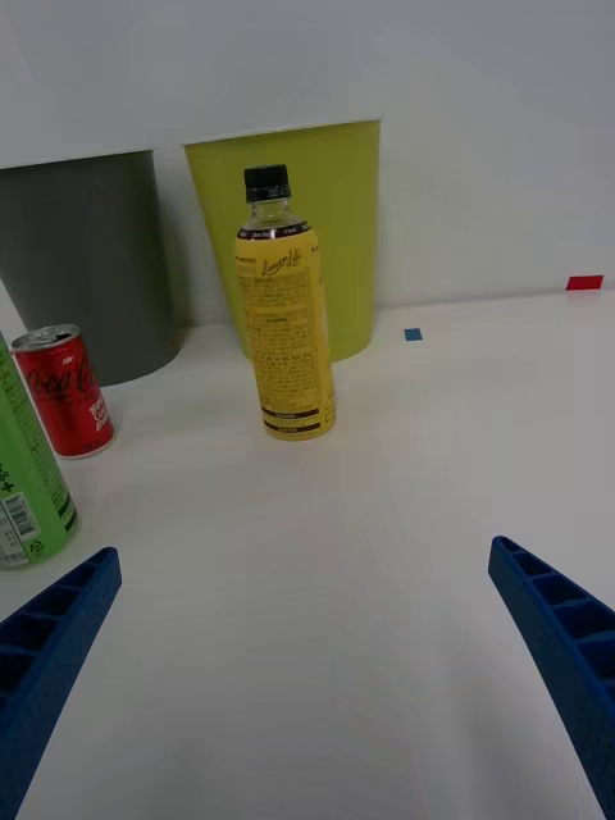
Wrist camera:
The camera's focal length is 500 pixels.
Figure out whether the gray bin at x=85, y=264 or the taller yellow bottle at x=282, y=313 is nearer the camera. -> The taller yellow bottle is closest.
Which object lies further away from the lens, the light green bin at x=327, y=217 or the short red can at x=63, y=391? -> I'd go with the light green bin.
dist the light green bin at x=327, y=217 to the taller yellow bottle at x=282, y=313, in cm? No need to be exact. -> It comes to 15 cm.
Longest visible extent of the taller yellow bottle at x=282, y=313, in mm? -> 195 mm or so.
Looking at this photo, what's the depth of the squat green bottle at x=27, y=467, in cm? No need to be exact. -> 30 cm.
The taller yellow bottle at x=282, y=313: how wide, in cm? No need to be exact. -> Roughly 6 cm.
